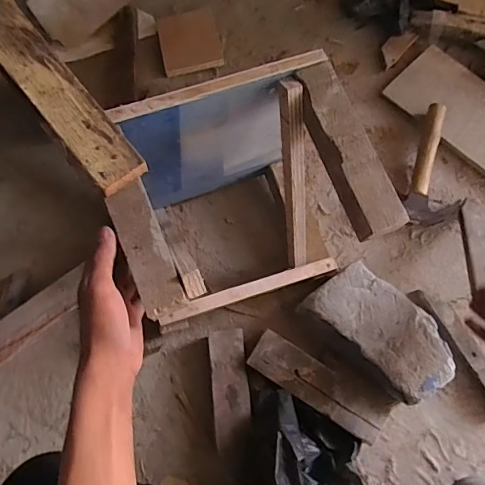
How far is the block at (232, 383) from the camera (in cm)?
66.0
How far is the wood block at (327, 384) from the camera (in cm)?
64.5
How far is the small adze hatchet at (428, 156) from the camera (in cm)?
75.1
